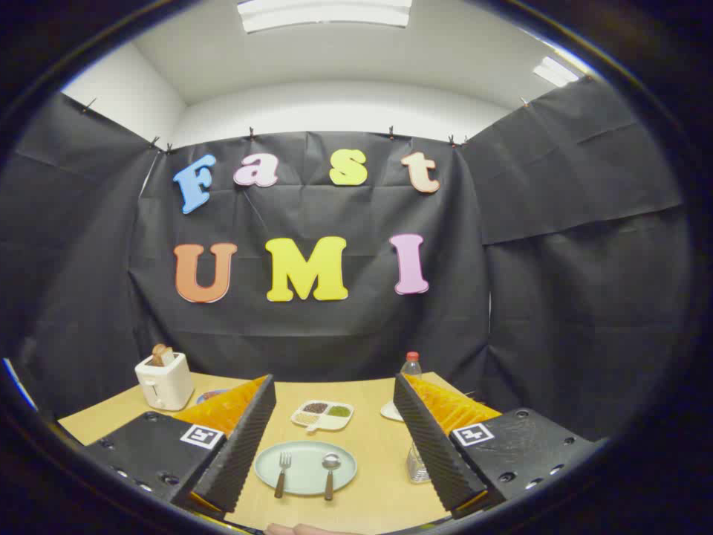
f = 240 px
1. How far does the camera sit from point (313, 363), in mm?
Approx. 944 mm
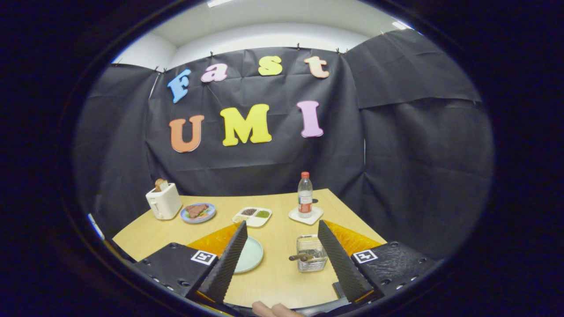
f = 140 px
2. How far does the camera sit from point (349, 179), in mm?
Approx. 1015 mm
